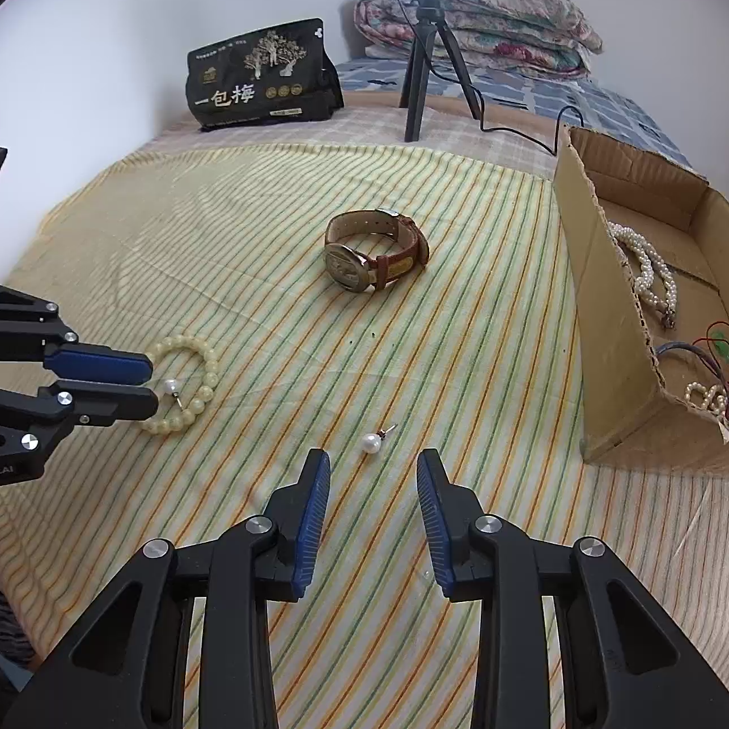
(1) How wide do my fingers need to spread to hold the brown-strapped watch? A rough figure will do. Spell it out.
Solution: Six centimetres.
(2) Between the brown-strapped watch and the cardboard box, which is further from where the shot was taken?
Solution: The brown-strapped watch.
